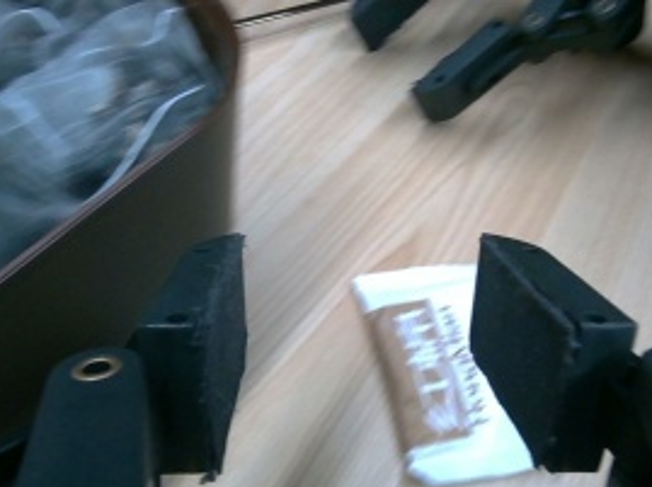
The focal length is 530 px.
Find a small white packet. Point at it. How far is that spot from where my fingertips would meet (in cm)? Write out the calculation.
Where the fingertips would meet: pixel (348, 268), depth ≈ 10.8 cm
Small white packet: pixel (461, 442), depth ≈ 14.5 cm
Ahead = object depth - fingertip depth = 14.5 - 10.8 = 3.7 cm
Right of the fingertips ≈ 3.3 cm
Down from the fingertips ≈ 4.6 cm
Distance = √(ahead² + right² + down²) = √(3.7² + 3.3² + 4.6²) = 6.8 cm
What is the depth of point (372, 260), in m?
0.18
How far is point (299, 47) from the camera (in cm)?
22.7
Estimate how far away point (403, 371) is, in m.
0.15
